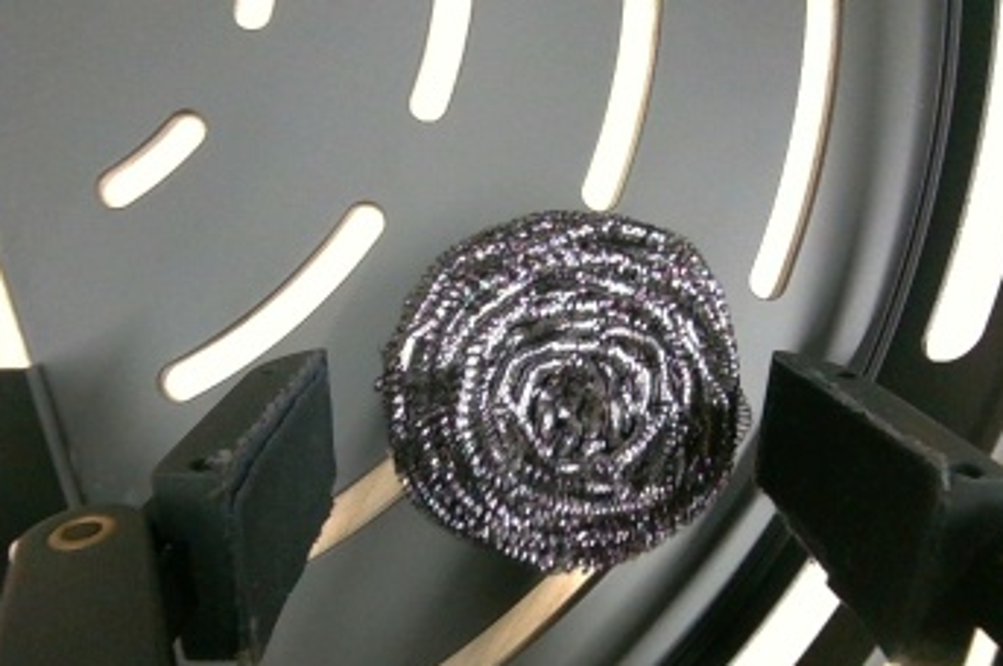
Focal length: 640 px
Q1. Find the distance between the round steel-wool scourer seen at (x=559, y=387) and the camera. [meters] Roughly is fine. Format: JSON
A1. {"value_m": 0.09}

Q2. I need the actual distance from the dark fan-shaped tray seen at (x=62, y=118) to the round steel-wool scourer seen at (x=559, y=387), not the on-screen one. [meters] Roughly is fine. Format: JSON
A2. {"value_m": 0.12}

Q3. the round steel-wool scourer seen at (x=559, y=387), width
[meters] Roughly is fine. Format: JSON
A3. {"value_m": 0.05}

